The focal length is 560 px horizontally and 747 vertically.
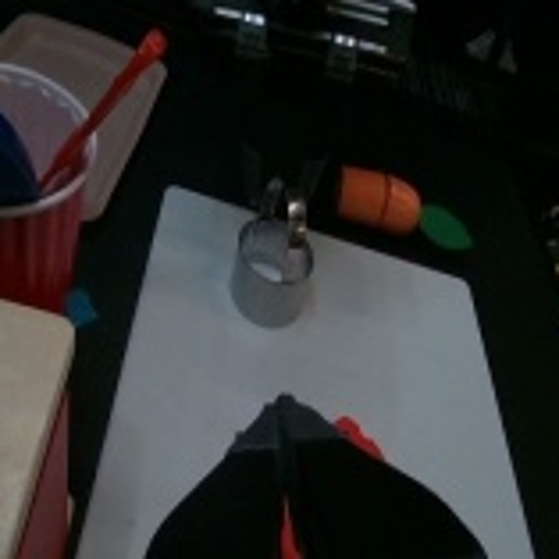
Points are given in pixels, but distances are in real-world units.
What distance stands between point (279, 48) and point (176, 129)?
185 mm

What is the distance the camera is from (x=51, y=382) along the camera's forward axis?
7.47 inches

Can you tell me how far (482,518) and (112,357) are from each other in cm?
24.2

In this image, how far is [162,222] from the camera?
419 millimetres

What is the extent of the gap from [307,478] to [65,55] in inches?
19.31

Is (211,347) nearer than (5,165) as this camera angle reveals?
No

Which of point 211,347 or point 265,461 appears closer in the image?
point 265,461

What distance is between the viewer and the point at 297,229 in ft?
1.26

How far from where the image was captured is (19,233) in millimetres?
251

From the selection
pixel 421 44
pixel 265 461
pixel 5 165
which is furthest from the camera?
pixel 421 44

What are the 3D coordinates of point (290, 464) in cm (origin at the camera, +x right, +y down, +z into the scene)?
(0.2, 3.0, 11.8)

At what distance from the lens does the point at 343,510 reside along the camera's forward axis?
87 millimetres

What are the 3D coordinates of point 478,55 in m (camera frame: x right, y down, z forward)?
(0.266, -0.223, 0.763)

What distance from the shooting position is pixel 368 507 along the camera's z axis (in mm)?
87

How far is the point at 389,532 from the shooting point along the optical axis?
80 mm

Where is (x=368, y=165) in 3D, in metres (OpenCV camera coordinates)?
(0.087, -0.083, 0.554)

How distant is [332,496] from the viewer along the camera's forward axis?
0.09m

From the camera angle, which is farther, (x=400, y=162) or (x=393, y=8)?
(x=400, y=162)

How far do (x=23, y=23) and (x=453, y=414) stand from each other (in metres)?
0.45

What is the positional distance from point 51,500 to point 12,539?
5.0 centimetres

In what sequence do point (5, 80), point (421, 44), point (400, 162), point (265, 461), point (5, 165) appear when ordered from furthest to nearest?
point (421, 44)
point (400, 162)
point (5, 80)
point (5, 165)
point (265, 461)

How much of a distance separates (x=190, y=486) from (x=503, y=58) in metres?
0.66

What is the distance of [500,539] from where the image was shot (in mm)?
336
